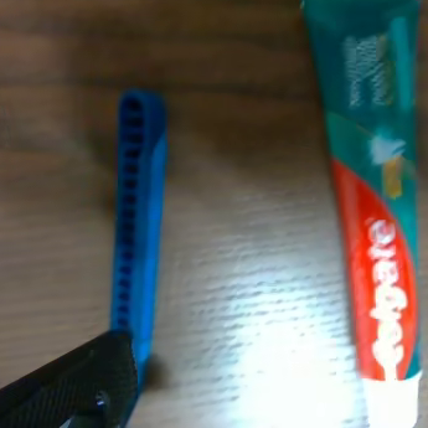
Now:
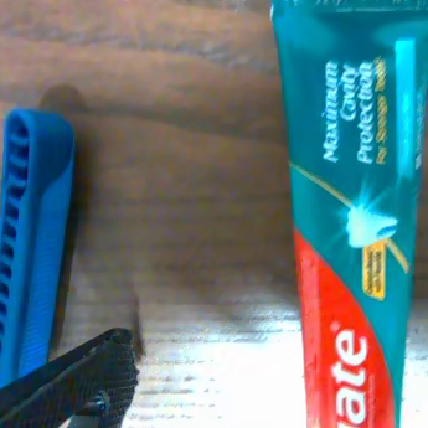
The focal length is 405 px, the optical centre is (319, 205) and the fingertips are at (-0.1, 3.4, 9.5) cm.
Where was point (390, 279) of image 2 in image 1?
[403, 183]
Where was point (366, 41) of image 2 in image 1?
[373, 21]
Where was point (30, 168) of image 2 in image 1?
[145, 133]
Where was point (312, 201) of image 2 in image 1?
[345, 136]
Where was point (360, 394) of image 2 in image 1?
[392, 263]
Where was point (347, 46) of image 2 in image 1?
[359, 25]
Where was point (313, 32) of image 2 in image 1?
[335, 18]
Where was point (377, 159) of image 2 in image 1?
[387, 102]
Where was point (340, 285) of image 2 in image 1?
[370, 191]
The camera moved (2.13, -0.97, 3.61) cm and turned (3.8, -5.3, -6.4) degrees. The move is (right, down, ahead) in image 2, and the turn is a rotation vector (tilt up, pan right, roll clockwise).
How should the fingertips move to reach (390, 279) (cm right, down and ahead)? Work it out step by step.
In image 1: (403, 183)
Lens distortion: small
Without the rotation = (403, 183) rotated by (-3.8, 5.3, 6.4) degrees = (443, 221)
Disparity in y = 221 - 279 = -58 px
Pixels from centre = 221 - 205 = 16 px
Depth = (focal length * move down - pixels from centre * move ahead) / disparity = (405 * (-0.97) - 16 * 3.61) / (-58) = (-392.85 - 57.76) / (-58) = -450.61 / (-58) = 7.8 cm
Right of the camera = (x - centre x) * depth / focal length = (390 - 319) * 7.8 / 405 = 1.4 cm
Down from the camera = (y - centre y) * depth / focal length = (279 - 205) * 7.8 / 405 = 1.4 cm
From the fingertips = (right, down, depth) - fingertips = (1.4, 1.4, 7.8) - (-0.1, 3.4, 9.5) = (1.5, -2.0, -1.7) cm
Is that point where the fingertips would close? no
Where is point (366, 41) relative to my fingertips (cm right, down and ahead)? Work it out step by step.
In image 1: (373, 21)
Lens distortion: small
Without the rotation = (373, 21) rotated by (-3.8, 5.3, 6.4) degrees = (428, 58)
Disparity in x = 428 - 366 = 62 px
Pixels from centre = 428 - 319 = 109 px
Depth = (focal length * move right - pixels from centre * move ahead) / disparity = (405 * 2.13 - 109 * 3.61) / 62 = (862.65 - 393.49) / 62 = 469.16 / 62 = 7.6 cm
Right of the camera = (x - centre x) * depth / focal length = (366 - 319) * 7.6 / 405 = 0.9 cm
Down from the camera = (y - centre y) * depth / focal length = (41 - 205) * 7.6 / 405 = -3.1 cm
From the fingertips = (right, down, depth) - fingertips = (0.9, -3.1, 7.6) - (-0.1, 3.4, 9.5) = (1.0, -6.5, -1.9) cm
Is that point where the fingertips would close? no
